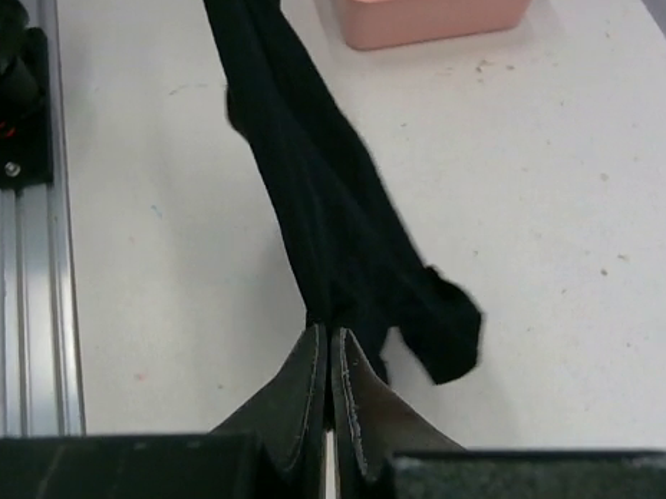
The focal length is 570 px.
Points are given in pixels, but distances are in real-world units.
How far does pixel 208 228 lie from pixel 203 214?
0.056 ft

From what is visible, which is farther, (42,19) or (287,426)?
(42,19)

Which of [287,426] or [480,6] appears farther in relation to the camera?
[480,6]

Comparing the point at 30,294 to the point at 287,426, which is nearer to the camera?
the point at 287,426

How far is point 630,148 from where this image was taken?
1.970 ft

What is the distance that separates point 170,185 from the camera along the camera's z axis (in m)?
0.564

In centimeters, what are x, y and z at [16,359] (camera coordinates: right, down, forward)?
(-27.4, 9.5, 48.7)

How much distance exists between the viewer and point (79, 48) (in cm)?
63.1

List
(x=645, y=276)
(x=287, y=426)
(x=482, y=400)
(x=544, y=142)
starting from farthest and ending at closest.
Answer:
1. (x=544, y=142)
2. (x=645, y=276)
3. (x=482, y=400)
4. (x=287, y=426)

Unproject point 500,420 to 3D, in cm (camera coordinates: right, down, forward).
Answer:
(14.3, 14.7, 48.4)

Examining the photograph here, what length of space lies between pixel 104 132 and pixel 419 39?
1.190 ft

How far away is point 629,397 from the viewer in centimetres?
49.6

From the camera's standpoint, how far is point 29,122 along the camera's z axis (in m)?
0.571

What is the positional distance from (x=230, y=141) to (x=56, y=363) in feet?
0.881

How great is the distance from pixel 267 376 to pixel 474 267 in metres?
0.218

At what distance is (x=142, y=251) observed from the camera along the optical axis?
53.5cm

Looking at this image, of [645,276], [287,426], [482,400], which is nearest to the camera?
[287,426]

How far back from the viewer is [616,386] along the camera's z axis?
1.638ft

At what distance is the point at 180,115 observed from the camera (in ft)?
1.961

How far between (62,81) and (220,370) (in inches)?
14.61

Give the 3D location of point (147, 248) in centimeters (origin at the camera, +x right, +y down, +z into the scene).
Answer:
(-17.7, -0.1, 53.7)

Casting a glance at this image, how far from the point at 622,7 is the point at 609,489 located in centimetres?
79.8

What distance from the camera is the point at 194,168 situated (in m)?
0.573
